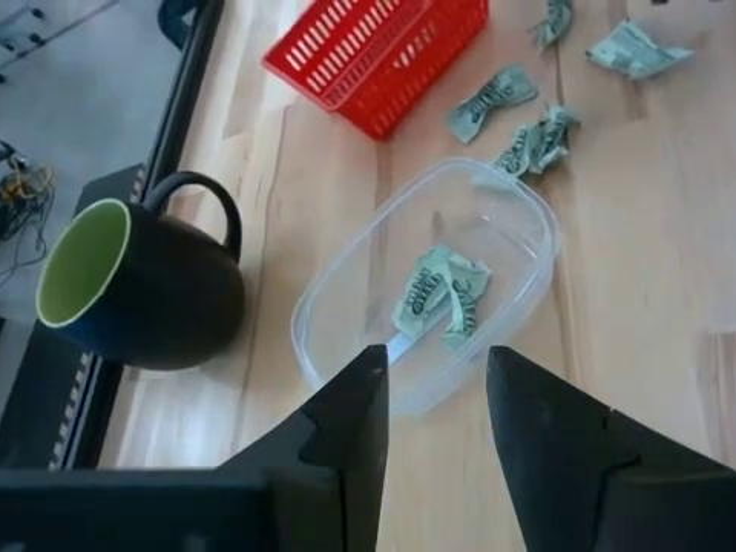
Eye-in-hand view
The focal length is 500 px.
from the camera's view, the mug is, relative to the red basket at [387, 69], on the left.
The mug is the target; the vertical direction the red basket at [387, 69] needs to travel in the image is down.
